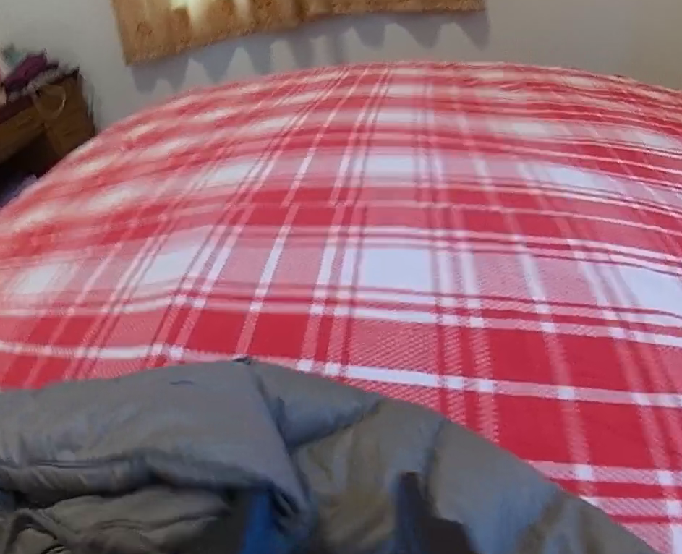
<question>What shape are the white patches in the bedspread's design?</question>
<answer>They are roughly rectangular.</answer>
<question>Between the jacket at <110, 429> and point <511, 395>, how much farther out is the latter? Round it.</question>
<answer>4 cm</answer>
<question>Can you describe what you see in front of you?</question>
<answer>I see a bed with a red and white cover, and a puffy grey jacket lying on it close to me. Behind the bed is a pale wall with the bottom of a golden-tan curtain hanging against it. On the left there is a piece of brown wooden furniture with some things piled on top.</answer>
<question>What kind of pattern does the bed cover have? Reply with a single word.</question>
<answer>Plaid</answer>
